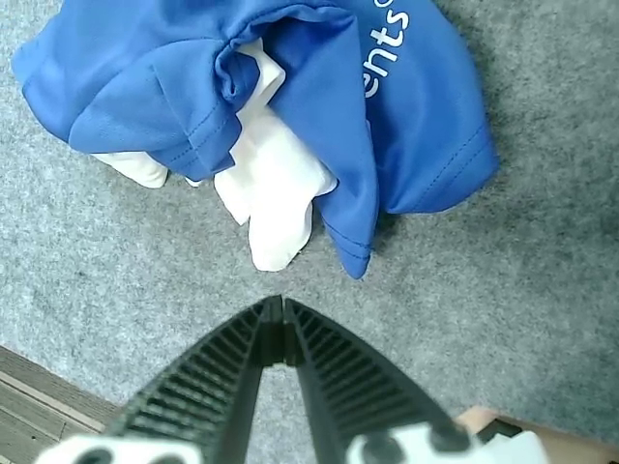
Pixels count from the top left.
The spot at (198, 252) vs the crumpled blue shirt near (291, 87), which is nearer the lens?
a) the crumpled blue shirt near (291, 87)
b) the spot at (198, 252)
a

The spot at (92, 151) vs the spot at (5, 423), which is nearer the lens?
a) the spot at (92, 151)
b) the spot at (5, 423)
a

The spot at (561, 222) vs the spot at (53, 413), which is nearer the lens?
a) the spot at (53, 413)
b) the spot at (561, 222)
b

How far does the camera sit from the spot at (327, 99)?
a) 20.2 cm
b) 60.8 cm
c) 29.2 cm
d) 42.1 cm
a

